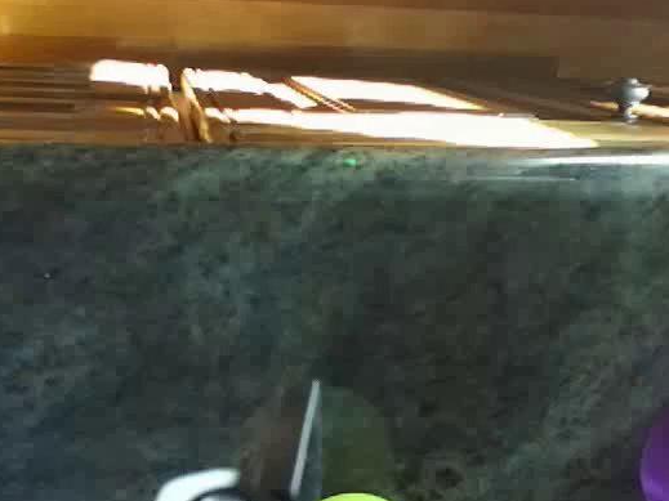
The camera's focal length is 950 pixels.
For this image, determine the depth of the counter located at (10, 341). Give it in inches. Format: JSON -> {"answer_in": 12.9}
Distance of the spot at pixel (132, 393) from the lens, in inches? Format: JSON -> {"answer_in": 13.4}
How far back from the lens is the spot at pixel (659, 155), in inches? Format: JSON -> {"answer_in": 14.2}
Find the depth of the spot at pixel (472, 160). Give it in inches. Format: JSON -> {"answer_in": 13.7}
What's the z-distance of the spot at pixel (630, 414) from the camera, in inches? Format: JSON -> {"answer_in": 14.9}
